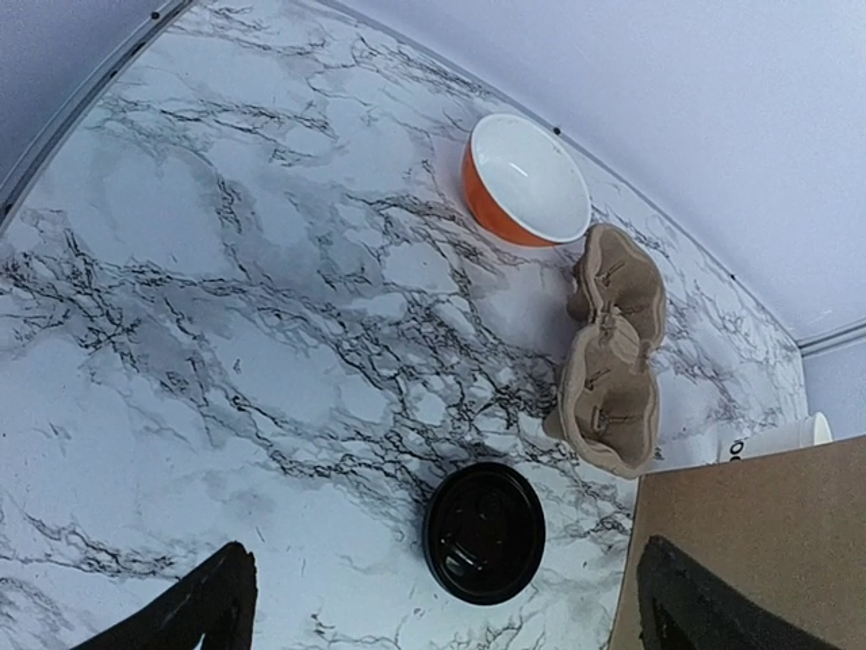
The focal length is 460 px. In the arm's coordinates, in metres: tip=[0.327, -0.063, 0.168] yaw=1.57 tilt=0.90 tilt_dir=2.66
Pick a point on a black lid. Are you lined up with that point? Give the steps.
Black lid: at (485, 515)
Spot straight below the gripper: (295, 520)
Gap right in the picture: about 0.119 m
Gap up in the picture: about 0.002 m
Picture right, in the arm's axes = (cos(yaw), sin(yaw)) = (cos(1.57), sin(1.57)) = (0.001, 1.000)
Picture up, in the arm's axes = (-sin(yaw), cos(yaw)) = (-1.000, 0.001)
Move = gap right * picture right + gap up * picture up = 0.119 * (0.001, 1.000) + 0.002 * (-1.000, 0.001) = (-0.002, 0.119) m
New position = tip + move = (0.327, -0.063) + (-0.002, 0.119) = (0.325, 0.056) m
Length of the move = sqrt((-0.002)^2 + 0.119^2) = 0.119 m
Lined up (within 0.02 m)? 0.119 >= 0.02, so no
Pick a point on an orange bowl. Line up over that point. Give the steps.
Orange bowl: at (524, 186)
Spot straight below the gripper: (295, 520)
Gap right in the picture: about 0.163 m
Gap up in the picture: about 0.259 m
Picture right, in the arm's axes = (cos(yaw), sin(yaw)) = (cos(1.57), sin(1.57)) = (0.001, 1.000)
Picture up, in the arm's axes = (-sin(yaw), cos(yaw)) = (-1.000, 0.001)
Move = gap right * picture right + gap up * picture up = 0.163 * (0.001, 1.000) + 0.259 * (-1.000, 0.001) = (-0.259, 0.163) m
New position = tip + move = (0.327, -0.063) + (-0.259, 0.163) = (0.068, 0.100) m
Length of the move = sqrt((-0.259)^2 + 0.163^2) = 0.306 m
Lined up to begin with (within 0.02 m)? 0.306 >= 0.02, so no
